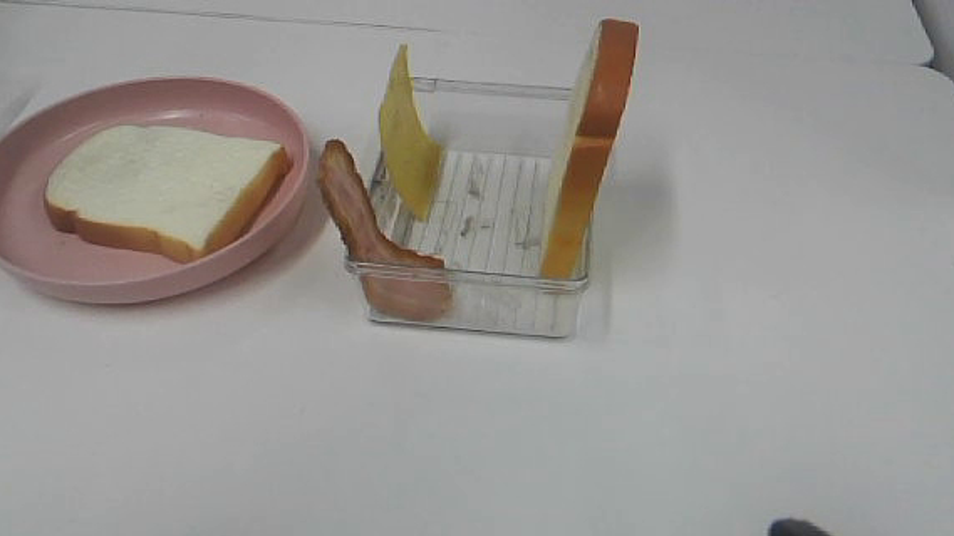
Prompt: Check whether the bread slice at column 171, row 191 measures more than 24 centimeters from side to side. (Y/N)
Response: N

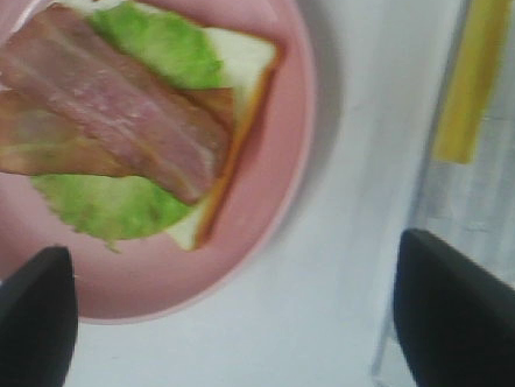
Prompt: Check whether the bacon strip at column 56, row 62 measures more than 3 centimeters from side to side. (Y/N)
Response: Y

